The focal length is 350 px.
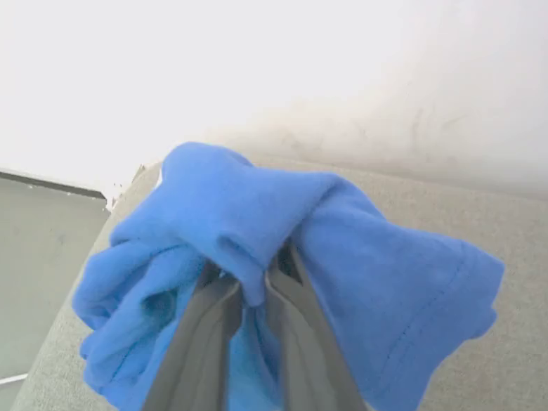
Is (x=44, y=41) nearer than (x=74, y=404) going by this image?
No

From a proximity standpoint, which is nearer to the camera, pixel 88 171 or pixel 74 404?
pixel 74 404

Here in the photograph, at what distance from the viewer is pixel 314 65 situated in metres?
0.358

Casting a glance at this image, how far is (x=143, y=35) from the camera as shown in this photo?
386mm

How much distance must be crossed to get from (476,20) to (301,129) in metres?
0.216

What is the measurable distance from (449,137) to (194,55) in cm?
30.0

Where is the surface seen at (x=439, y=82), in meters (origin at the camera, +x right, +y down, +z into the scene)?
(0.160, -0.119, 0.333)

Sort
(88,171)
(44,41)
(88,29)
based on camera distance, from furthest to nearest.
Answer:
(88,171) → (44,41) → (88,29)

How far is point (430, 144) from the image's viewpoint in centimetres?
39.8

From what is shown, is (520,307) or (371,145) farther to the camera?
(371,145)

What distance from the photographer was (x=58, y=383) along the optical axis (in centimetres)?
27.8

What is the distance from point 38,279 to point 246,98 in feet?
2.059

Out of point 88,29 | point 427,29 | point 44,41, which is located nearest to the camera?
point 427,29

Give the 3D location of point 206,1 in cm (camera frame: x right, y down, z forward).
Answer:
(-6.8, -20.2, 33.0)

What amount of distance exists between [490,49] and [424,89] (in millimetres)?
65

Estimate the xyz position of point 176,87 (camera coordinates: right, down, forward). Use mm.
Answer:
(-127, -153, 442)

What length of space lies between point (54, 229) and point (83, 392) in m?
0.647

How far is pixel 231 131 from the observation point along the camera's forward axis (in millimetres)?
483

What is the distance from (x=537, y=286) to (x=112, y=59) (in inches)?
20.68

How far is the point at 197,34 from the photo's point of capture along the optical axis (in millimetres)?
366

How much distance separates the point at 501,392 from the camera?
0.263 m

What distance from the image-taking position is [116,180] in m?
0.698

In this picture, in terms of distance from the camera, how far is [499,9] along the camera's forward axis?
0.274 m
